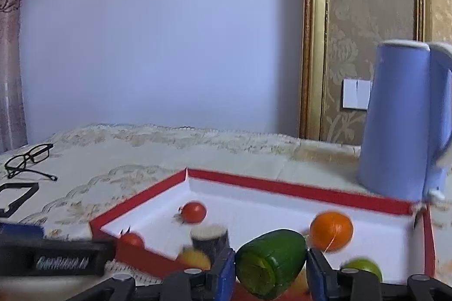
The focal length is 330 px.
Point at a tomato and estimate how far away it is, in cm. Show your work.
Position in the image: (193, 211)
Endpoints: (179, 212), (206, 212)
Size in the image = 206 − 179 = 27 px
Real size ≈ 3.1 cm
Distance = focal length × real size / size in the image = 330 × 3.1 / 27 = 37.9 cm
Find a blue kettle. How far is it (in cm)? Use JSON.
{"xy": [410, 145], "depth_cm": 42.1}
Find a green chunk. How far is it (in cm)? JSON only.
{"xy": [268, 264], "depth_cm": 12.4}
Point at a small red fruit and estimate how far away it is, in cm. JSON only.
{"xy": [128, 237], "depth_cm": 28.7}
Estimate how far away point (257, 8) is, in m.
0.97
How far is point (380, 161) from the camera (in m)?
0.45
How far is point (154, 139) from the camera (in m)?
0.70
